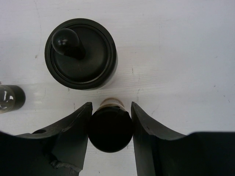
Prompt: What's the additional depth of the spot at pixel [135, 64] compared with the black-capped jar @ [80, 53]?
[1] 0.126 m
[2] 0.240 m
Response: 1

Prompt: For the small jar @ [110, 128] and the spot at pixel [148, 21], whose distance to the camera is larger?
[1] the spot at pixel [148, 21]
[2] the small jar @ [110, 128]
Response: 1

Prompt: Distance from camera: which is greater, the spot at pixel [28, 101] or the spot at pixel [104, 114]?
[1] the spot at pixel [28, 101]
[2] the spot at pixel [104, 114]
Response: 1

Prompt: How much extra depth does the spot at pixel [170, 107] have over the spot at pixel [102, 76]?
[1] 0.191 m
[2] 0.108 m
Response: 2

